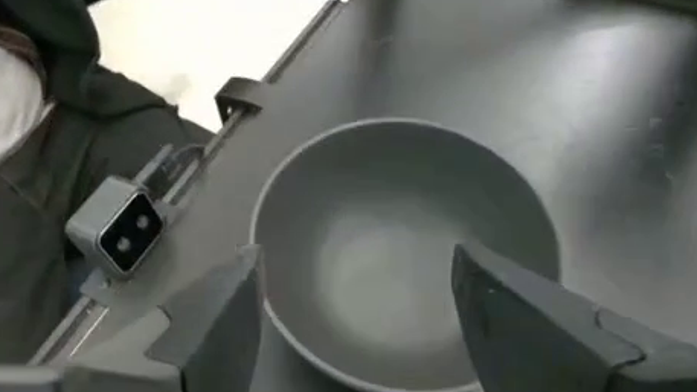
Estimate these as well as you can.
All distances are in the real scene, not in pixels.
(1) Measure the straight-line distance from point x=165, y=156 to point x=327, y=243. Tell me briefly.
Solution: ~123 mm
(2) Can you tell me which is farther away, point x=327, y=243 or point x=644, y=179? Tell me briefly.
Solution: Point x=644, y=179 lies farther out.
(3) I'd like the distance from the camera to point x=536, y=240. Tell me briefly.
Solution: Approximately 254 mm.
(4) Which is at less depth: point x=380, y=9 or point x=165, y=156? Tell me briefly.
Solution: Point x=165, y=156, by the look of it.
(5) Please tell me the depth of point x=92, y=147 as seen from the camera. Tell me briefly.
Solution: Approximately 667 mm.
(6) From the camera, how far is point x=397, y=106? Tell me briefly.
Solution: 395 mm, roughly.
(7) Straight-line distance, point x=536, y=240 to point x=380, y=9? Tell me briefly.
Solution: 297 mm or so.
